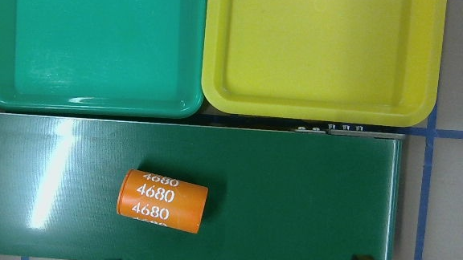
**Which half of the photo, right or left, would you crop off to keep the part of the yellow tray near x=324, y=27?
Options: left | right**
left

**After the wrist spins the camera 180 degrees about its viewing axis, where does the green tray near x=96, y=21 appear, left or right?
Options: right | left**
right

